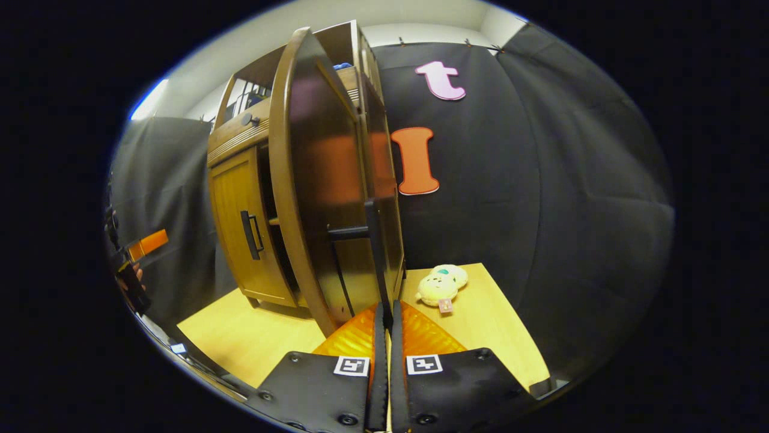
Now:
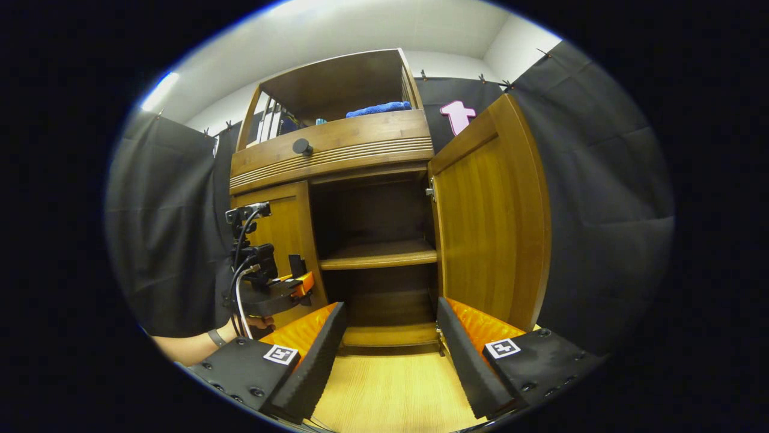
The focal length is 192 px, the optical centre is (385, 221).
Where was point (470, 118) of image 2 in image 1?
[450, 76]
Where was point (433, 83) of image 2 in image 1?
[411, 48]
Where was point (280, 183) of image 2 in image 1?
[238, 152]
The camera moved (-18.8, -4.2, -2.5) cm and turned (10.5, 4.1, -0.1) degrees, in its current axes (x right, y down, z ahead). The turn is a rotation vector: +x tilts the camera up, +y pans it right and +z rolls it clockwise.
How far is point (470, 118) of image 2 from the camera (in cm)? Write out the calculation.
In image 1: (450, 76)
Lens distortion: too large to triangulate
Depth by eye: about 82.2 cm
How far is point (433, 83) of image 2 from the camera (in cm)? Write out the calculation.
In image 1: (411, 48)
Lens distortion: too large to triangulate
Depth by eye: about 85.4 cm
